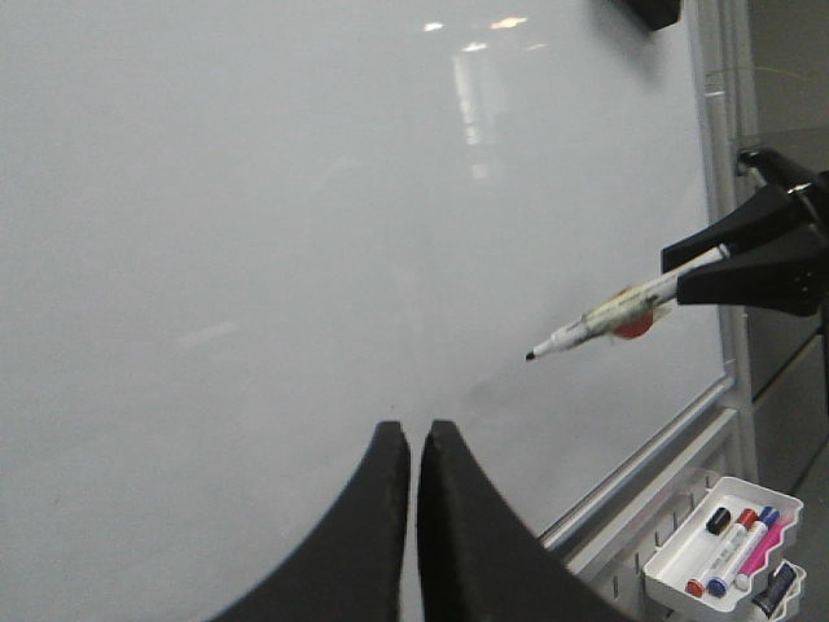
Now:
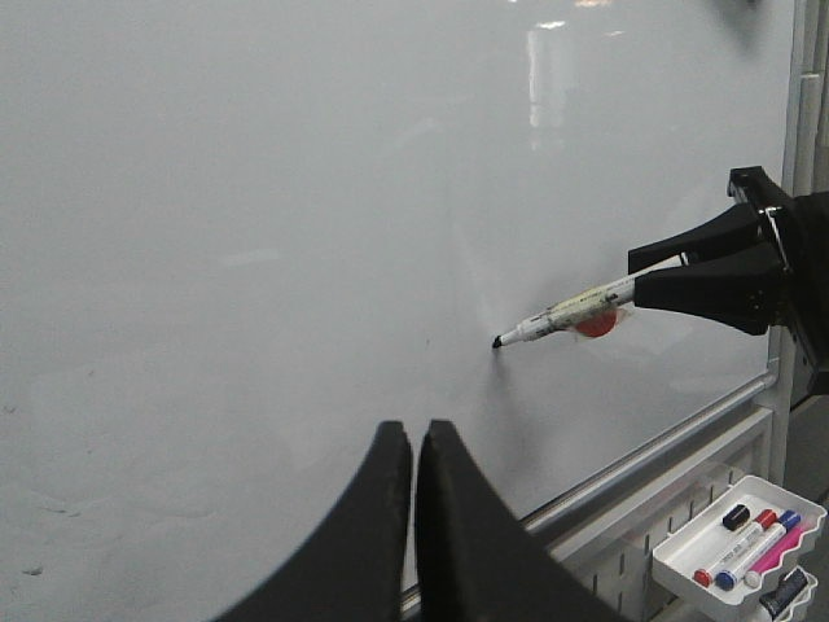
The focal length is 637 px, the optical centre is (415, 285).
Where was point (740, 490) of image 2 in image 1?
[719, 492]
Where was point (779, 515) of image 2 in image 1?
[758, 512]
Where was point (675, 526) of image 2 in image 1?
[662, 539]
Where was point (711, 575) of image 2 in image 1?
[703, 584]
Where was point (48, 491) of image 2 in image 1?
out of view
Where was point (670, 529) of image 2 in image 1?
[657, 543]
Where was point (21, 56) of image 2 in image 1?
out of view
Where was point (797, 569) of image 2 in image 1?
[784, 564]
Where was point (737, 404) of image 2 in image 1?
[704, 410]
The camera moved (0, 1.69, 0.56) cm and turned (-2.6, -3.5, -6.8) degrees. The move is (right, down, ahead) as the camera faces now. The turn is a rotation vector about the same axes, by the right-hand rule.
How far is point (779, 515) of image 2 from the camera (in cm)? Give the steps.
In image 1: (758, 512)
Lens distortion: small
With the camera's turn undone = (758, 512) rotated by (2.6, 3.5, 6.8) degrees = (775, 529)
Shift in y = 529 − 515 = 14 px
Pixels from centre = 529 − 285 = 244 px
Depth = (focal length × move down − pixels from centre × move ahead) ÷ shift = (637 × 1.69 − 244 × 0.56) ÷ 14 = (1076.53 − 136.64) ÷ 14 = 939.89 ÷ 14 = 67.1 cm
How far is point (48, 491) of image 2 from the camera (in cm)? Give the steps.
In image 1: out of view, so can't triangulate
Depth ≈ 27.0 cm
